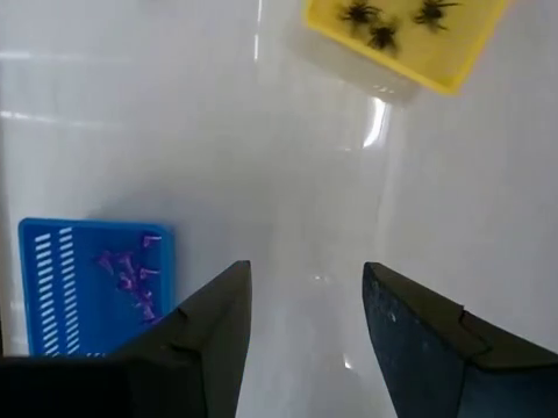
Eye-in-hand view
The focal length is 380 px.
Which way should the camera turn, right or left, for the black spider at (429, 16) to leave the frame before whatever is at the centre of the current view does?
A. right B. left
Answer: B
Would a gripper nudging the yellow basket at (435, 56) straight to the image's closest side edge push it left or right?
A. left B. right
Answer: B
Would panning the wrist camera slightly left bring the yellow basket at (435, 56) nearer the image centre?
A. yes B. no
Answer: B
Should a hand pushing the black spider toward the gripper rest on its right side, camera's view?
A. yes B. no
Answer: A
